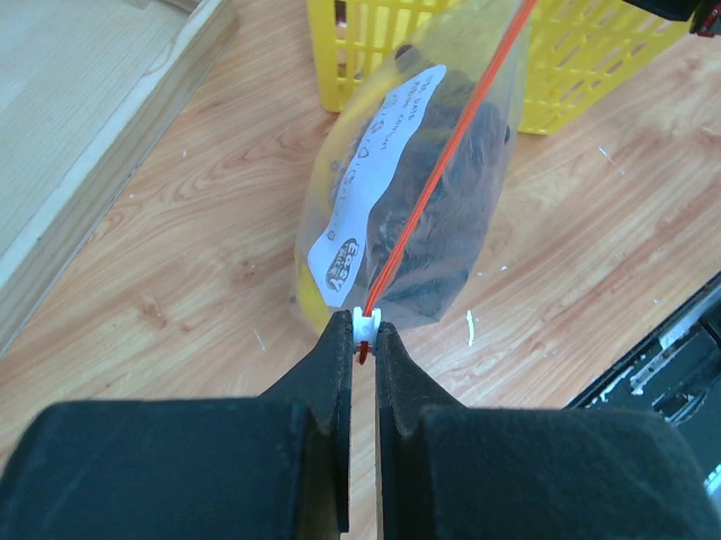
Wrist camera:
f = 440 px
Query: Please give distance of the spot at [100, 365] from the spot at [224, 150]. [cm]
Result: Around 22.6 cm, point to point.
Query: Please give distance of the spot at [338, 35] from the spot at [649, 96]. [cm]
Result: Around 39.6 cm, point to point.
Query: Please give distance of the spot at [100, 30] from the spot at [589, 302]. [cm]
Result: Around 56.9 cm, point to point.
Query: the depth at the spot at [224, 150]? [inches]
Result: Maybe 17.0 in.
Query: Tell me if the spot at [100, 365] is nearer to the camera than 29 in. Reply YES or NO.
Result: YES
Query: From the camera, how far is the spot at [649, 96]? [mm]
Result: About 517 mm from the camera.
